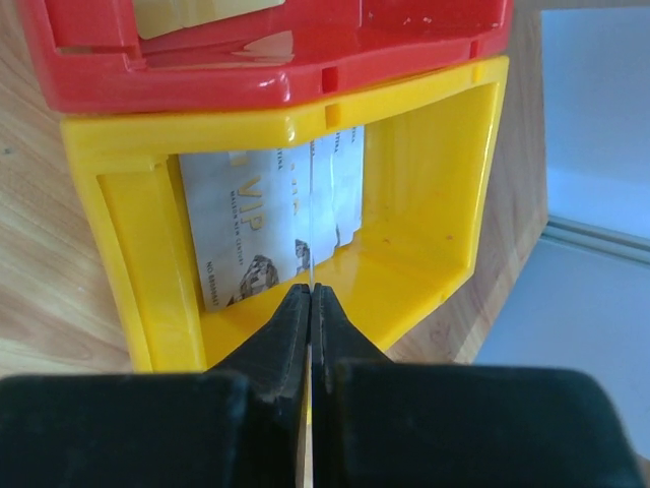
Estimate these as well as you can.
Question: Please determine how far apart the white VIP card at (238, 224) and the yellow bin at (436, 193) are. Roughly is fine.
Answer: Straight line: 4 inches.

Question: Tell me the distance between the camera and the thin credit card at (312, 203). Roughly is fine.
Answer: 9 inches from the camera.

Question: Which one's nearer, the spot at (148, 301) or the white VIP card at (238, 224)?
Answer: The spot at (148, 301) is closer to the camera.

